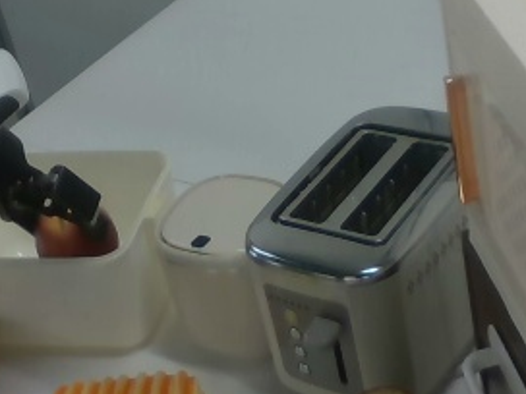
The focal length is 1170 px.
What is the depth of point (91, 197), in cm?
107.6
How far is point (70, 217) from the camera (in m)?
1.08
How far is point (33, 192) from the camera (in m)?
1.06
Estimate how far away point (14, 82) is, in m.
0.99
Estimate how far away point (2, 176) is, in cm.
103.6
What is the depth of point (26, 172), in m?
1.05
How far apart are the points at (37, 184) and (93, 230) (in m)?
0.08
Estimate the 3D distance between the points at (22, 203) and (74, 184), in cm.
5.5
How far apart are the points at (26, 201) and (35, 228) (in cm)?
10.3
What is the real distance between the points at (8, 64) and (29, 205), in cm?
14.2
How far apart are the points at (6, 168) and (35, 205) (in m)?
0.06
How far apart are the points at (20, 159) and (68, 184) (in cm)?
4.9
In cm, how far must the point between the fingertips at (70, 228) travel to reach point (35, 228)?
4.1
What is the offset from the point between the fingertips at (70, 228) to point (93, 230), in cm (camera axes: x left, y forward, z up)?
-2.7, -4.3, 0.0
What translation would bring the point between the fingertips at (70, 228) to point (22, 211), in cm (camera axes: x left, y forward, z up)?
4.8, 0.4, 1.7
